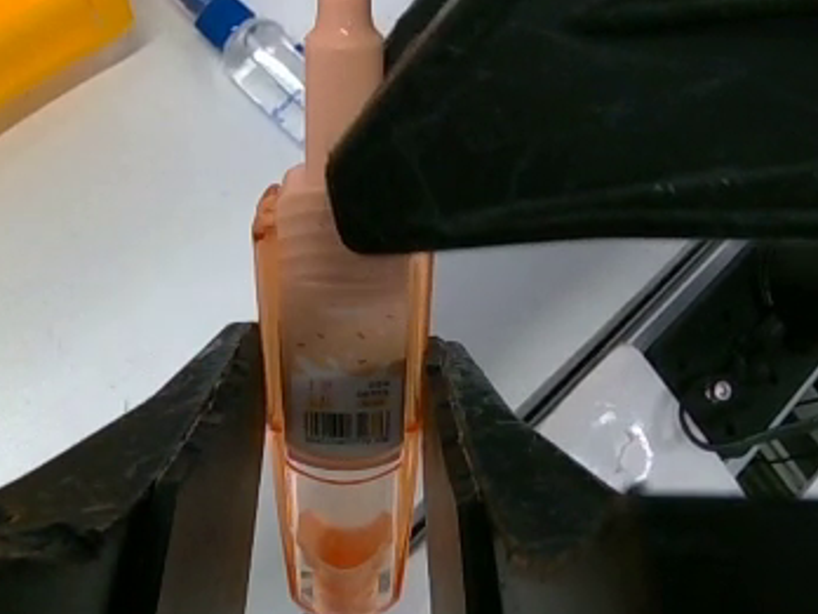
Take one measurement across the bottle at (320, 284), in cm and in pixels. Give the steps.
Real size ~ 2.5 cm
Edges: (259, 287), (431, 279)
Size in the image = sqrt((431 - 259)**2 + (287 - 279)**2) = 172 px
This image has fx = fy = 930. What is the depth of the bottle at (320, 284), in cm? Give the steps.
Depth = focal length * real size / size in the image = 930 * 2.5 / 172 = 13.5 cm
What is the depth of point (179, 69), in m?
0.406
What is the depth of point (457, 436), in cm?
10.0
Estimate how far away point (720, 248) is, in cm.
47.8
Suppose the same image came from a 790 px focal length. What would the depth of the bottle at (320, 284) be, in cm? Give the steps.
Depth = focal length * real size / size in the image = 790 * 2.5 / 172 = 11.5 cm
